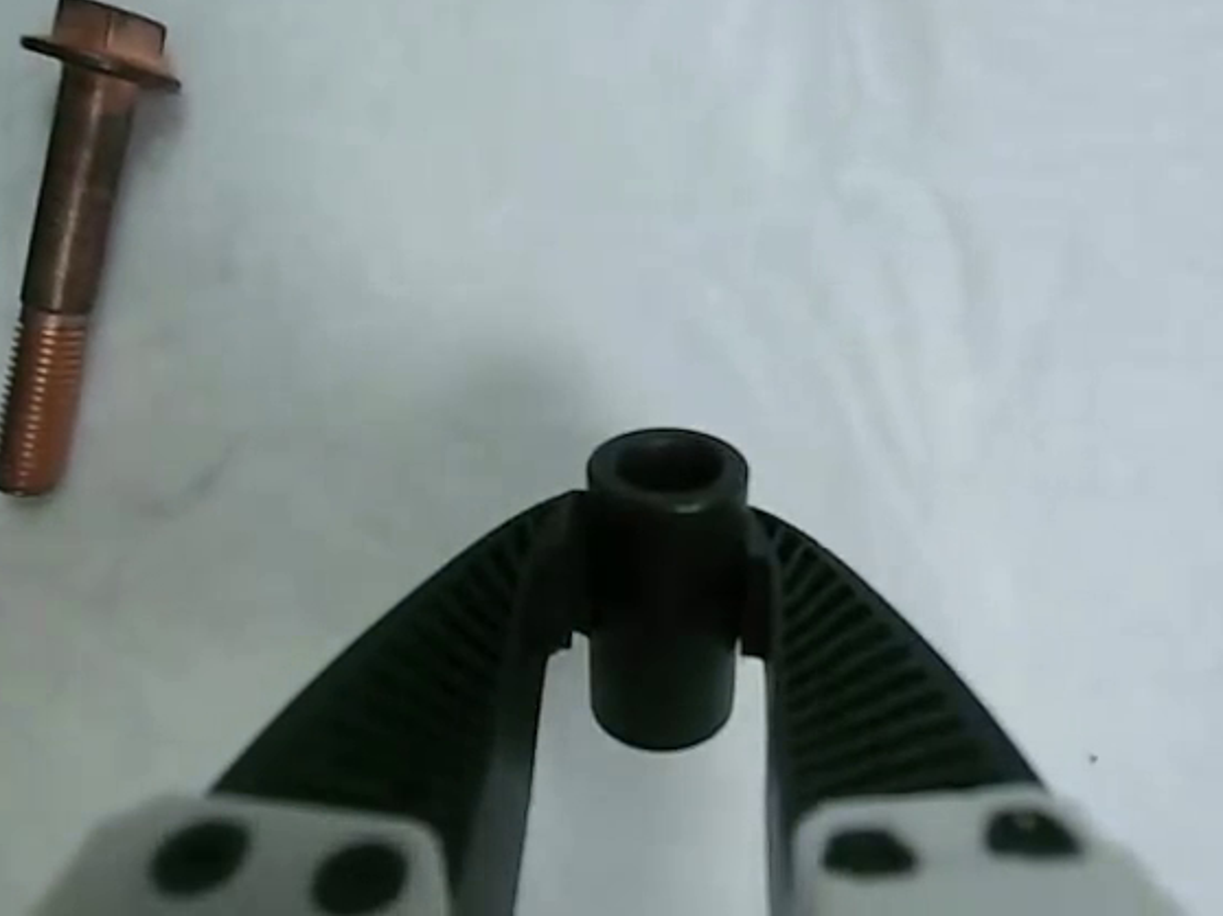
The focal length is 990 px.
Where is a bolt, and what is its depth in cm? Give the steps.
Location: (110, 49)
Edges: (72, 441), (105, 4)
Size in pixels = sqrt((105 - 72)^2 + (441 - 4)^2) = 438 px
Physical size ≈ 6.5 cm
Depth = focal length * physical size / size in pixels = 990 * 6.5 / 438 = 14.7 cm
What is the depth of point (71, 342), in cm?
14.7
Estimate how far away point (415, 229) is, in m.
0.152
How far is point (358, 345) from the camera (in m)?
0.153
